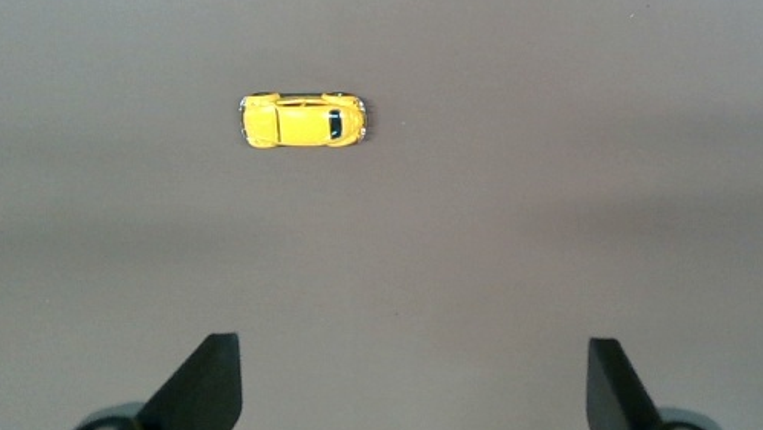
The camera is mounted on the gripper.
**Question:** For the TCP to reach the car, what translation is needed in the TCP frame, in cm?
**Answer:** Left by 12.1 centimeters, up by 3.4 centimeters and forward by 34.6 centimeters

